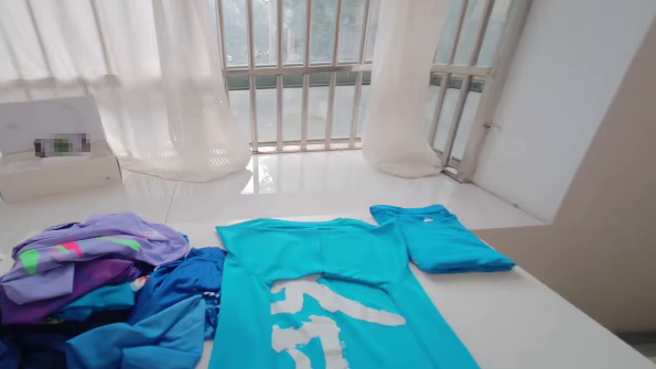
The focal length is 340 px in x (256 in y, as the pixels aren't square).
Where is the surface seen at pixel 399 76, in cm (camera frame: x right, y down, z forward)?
(21.9, -47.2, 117.8)

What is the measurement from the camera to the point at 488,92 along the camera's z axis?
1.029 meters

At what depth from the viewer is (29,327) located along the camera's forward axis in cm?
35.9

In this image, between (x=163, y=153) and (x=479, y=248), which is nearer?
(x=479, y=248)

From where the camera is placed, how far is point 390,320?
52.0 centimetres

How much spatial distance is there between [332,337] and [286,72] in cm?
107.7

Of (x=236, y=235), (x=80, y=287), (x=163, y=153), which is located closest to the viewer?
(x=80, y=287)

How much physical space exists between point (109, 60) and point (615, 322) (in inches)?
66.54

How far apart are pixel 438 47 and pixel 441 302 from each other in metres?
0.992

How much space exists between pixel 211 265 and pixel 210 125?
30.56 inches

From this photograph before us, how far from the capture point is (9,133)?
89.2 centimetres

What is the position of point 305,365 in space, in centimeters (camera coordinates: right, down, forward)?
(-3.4, 28.3, 43.8)

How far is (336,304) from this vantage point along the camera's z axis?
1.765ft

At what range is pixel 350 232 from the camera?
0.710 m

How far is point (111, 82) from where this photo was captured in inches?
40.48

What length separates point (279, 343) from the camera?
0.459 meters

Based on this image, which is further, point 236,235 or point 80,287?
point 236,235

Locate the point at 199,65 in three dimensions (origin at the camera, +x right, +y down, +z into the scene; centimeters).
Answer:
(-42.7, -53.2, 104.2)

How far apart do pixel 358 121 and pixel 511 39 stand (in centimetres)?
57.3

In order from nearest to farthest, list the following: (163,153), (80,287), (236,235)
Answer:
(80,287)
(236,235)
(163,153)

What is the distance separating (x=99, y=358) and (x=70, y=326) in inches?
2.64

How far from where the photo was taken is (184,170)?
1.130m
